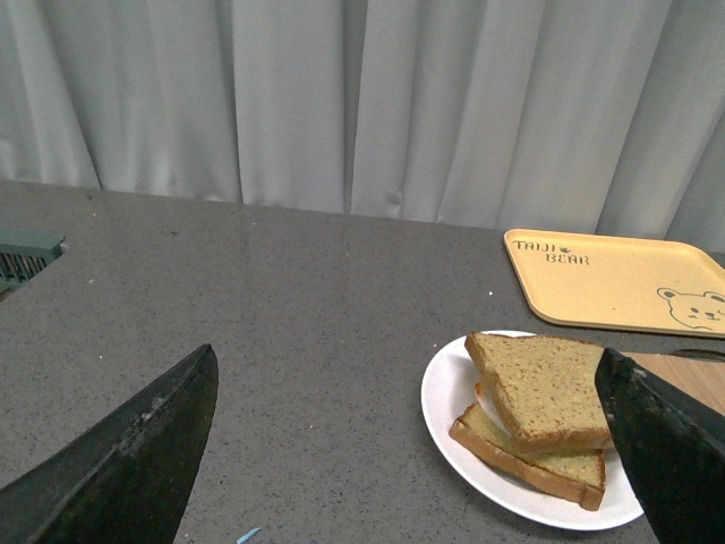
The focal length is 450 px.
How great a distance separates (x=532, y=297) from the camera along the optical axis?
0.572m

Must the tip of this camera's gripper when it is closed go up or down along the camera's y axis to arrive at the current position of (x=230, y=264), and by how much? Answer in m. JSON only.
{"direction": "up", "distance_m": 0.037}

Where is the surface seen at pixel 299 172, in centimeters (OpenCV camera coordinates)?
(-10.1, -17.2, 73.4)

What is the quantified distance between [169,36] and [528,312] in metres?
0.611

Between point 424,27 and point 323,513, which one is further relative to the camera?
point 424,27

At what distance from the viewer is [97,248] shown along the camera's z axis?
0.631 m

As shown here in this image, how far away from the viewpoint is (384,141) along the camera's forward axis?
678mm

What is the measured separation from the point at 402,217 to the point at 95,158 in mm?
544

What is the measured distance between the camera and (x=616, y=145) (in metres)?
0.638

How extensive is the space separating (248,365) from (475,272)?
13.38 inches

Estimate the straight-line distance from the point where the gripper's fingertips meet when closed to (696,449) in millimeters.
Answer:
54

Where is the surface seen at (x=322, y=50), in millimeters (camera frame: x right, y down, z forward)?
(-55, -316, 623)

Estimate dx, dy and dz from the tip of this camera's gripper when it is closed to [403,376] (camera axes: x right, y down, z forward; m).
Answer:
(0.032, 0.080, 0.352)

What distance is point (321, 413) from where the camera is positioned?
0.409 meters

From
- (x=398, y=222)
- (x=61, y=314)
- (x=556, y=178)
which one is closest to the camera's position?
(x=61, y=314)

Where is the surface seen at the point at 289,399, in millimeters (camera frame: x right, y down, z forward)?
(-67, 112, 419)

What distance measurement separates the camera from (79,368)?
436 millimetres

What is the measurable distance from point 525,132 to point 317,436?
514mm

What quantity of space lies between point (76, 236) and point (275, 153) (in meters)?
0.318

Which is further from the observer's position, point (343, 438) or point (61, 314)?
point (61, 314)

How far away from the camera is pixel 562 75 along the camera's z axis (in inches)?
23.66

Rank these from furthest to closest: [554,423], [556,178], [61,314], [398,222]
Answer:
[398,222]
[556,178]
[61,314]
[554,423]

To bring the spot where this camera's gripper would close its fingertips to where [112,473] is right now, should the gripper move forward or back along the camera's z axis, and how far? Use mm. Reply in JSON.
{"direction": "back", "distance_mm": 39}

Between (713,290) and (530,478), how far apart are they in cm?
47.7

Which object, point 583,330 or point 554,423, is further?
point 583,330

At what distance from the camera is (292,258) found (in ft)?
2.090

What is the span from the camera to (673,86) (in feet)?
1.984
